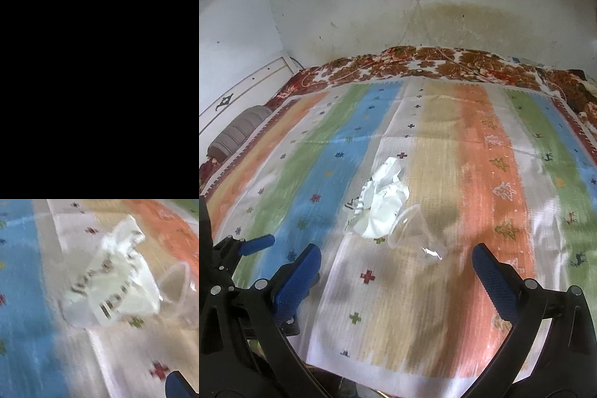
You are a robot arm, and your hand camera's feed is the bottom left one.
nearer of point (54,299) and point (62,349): point (62,349)
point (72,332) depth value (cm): 20
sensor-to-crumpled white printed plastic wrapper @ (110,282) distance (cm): 19
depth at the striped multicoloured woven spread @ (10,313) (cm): 20
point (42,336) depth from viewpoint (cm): 19
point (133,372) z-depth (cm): 18
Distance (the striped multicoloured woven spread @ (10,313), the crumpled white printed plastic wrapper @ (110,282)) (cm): 11
